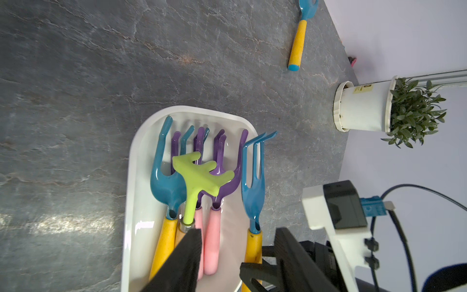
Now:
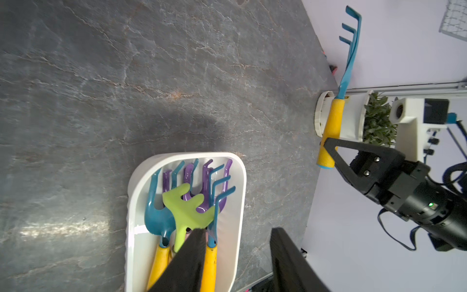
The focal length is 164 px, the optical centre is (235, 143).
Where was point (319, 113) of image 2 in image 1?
[338, 104]
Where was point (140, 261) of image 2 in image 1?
[144, 235]
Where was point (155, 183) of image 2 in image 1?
[162, 146]
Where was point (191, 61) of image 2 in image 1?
[202, 26]
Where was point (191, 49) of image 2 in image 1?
[203, 14]
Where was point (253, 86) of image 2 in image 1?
[267, 63]
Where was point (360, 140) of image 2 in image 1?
[387, 130]
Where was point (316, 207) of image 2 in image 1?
hidden
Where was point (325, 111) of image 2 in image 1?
[345, 101]
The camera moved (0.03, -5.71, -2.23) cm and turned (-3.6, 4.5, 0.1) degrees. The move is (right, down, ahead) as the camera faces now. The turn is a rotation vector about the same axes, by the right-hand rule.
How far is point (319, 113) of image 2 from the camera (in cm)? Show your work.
Same point in image 1: (338, 104)
Lens distortion: small
Without the rotation = (338, 104) rotated by (3.6, -4.5, -0.1) degrees = (322, 95)
Shift in y = 95 - 113 = -18 px
Pixels from centre = 95 - 143 = -48 px
Depth = (focal length * move down - pixels from centre * move ahead) / shift = (164 * (-5.71) - (-48) * (-2.23)) / (-18) = (-936.44 - 107.04) / (-18) = -1043.48 / (-18) = 58.0 cm
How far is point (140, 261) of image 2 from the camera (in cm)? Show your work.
Same point in image 1: (144, 235)
Lens distortion: small, but non-square pixels can throw off triangulation
Depth by eye ≈ 22.8 cm
